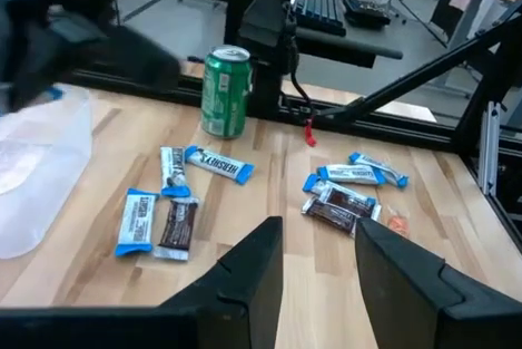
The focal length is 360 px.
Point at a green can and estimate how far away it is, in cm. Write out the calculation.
Position in the image: (226, 75)
Edge pixels: (222, 137), (230, 46)
Size in pixels = sqrt((230 - 222)^2 + (137 - 46)^2) = 91 px
Real size ≈ 12.6 cm
Depth = focal length * real size / size in pixels = 360 * 12.6 / 91 = 49.8 cm
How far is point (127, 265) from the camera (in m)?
0.33
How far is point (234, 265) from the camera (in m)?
0.07
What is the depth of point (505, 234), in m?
0.48
